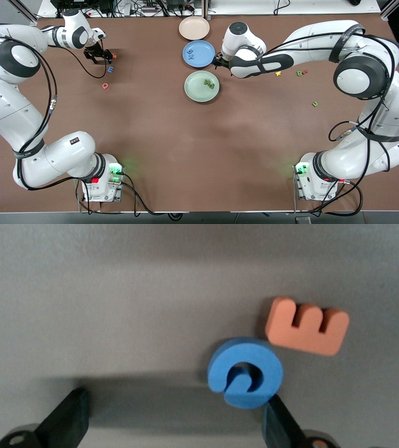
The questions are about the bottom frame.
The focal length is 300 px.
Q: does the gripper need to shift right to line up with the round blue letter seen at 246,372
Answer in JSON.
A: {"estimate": true}
